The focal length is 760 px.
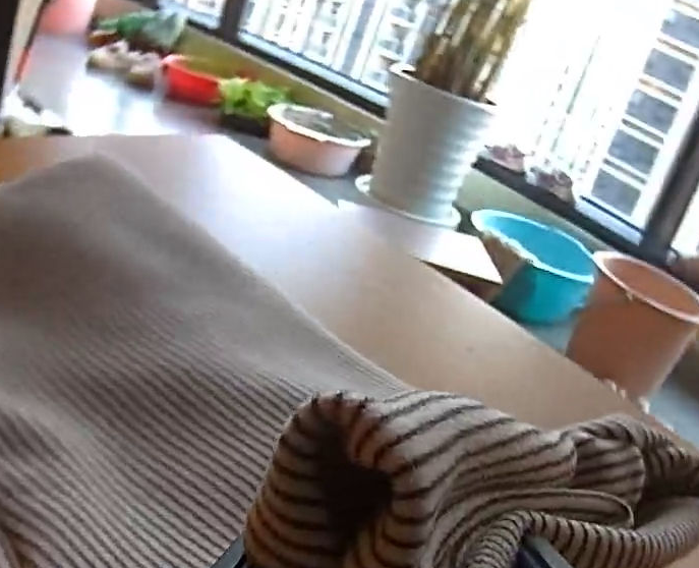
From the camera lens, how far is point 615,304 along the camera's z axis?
1619 mm

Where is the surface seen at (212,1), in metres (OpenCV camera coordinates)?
(-0.637, -1.309, 3.321)

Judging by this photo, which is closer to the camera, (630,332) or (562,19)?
(630,332)

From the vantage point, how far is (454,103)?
1986 millimetres

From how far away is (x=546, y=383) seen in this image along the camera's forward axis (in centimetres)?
38.2

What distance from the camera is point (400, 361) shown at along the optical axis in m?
0.353

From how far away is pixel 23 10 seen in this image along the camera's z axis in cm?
166.9

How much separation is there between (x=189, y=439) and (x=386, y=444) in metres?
0.089

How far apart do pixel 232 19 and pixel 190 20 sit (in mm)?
252

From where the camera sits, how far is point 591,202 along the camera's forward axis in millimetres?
2239

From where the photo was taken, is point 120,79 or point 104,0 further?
point 104,0

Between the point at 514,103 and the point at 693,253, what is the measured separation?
73.7 cm

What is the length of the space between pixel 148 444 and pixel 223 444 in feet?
0.066

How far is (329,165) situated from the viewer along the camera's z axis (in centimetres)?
242.3

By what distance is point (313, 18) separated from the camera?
2.955 metres

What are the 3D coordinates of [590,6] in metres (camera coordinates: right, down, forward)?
(0.716, -0.858, 2.135)

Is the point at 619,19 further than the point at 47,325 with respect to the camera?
Yes

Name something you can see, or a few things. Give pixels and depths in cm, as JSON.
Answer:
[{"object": "striped knit garment", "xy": [62, 342], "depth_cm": 21.6}]
